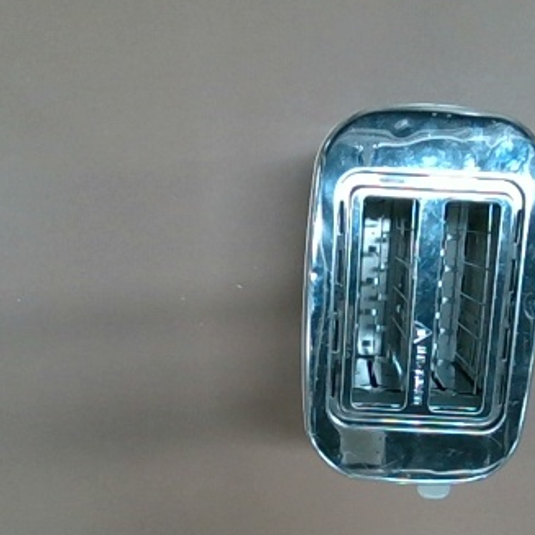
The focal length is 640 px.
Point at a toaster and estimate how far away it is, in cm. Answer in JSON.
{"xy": [427, 319], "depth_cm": 41.5}
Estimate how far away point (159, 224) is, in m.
0.578
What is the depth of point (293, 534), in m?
0.637
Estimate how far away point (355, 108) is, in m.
0.557
